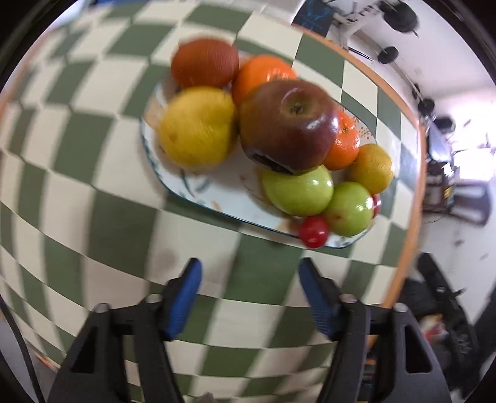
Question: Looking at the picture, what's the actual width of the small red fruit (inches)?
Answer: ~1.1 inches

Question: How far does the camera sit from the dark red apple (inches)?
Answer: ~3.6 inches

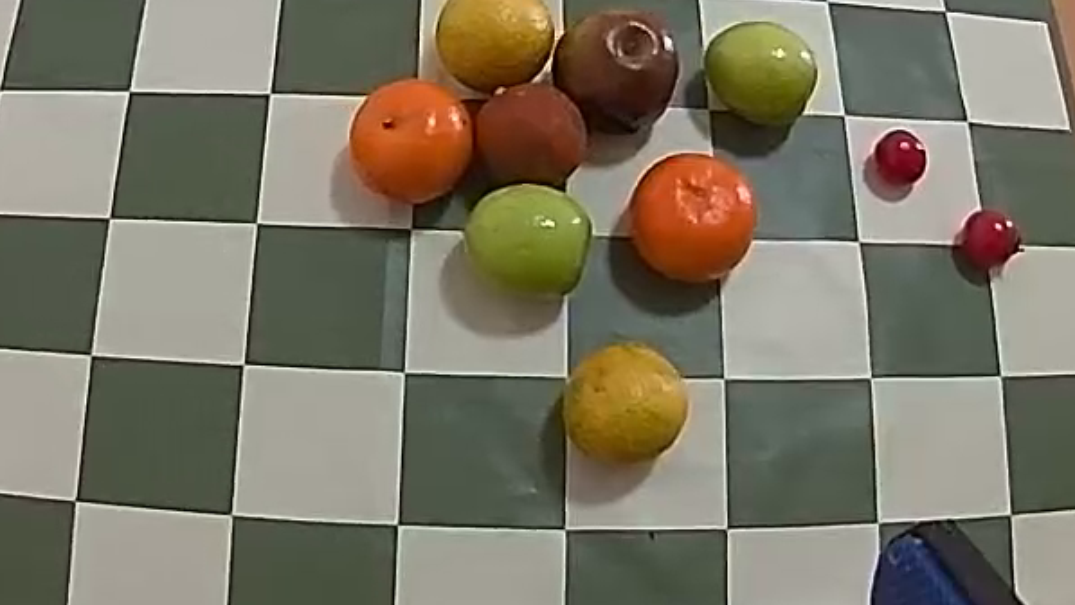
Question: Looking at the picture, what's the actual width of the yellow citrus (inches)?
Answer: ~2.4 inches

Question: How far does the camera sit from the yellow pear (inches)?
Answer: ~21.5 inches

